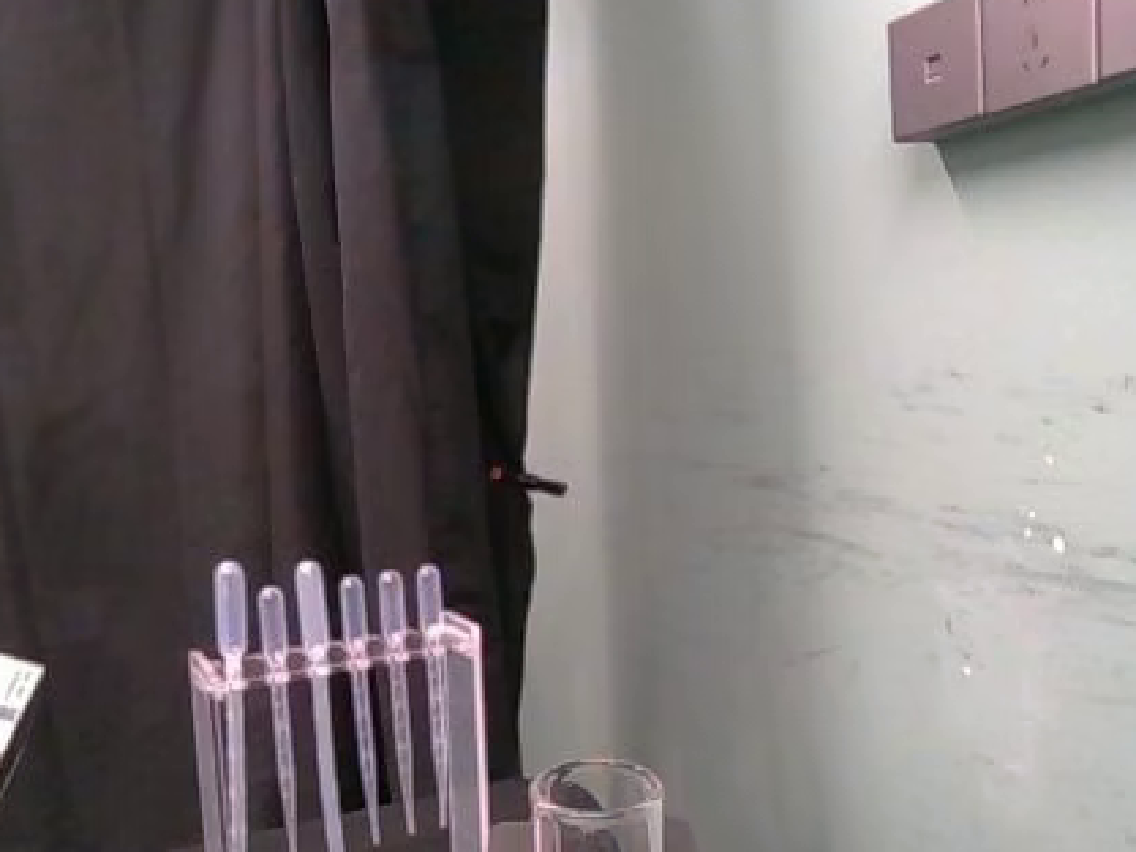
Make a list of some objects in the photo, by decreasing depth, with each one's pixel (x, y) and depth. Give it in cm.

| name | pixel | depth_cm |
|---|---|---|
| clear plastic pipette | [429, 583] | 63.2 |
| clear plastic pipette | [390, 583] | 62.1 |
| clear plastic pipette | [352, 597] | 60.6 |

